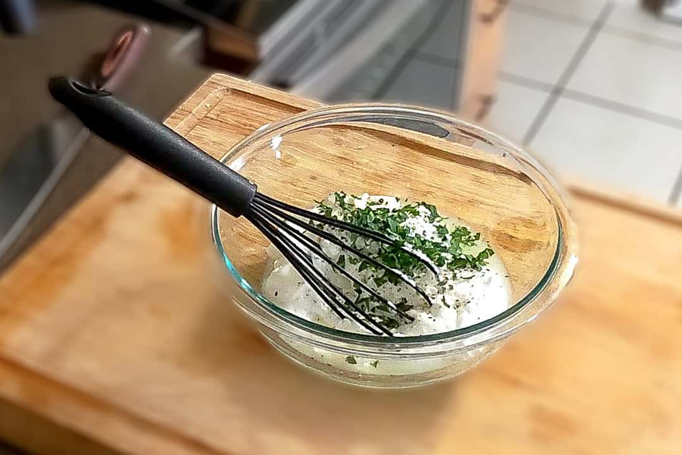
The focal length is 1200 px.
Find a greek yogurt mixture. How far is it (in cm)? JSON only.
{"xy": [415, 231], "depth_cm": 72.3}
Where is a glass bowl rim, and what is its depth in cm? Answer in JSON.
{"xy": [374, 338], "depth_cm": 68.0}
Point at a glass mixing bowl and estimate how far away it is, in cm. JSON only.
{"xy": [412, 175], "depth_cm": 78.3}
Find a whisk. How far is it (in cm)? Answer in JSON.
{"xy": [240, 200], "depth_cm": 64.7}
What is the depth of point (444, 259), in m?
0.714
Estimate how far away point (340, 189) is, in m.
0.784
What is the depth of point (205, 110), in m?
0.751
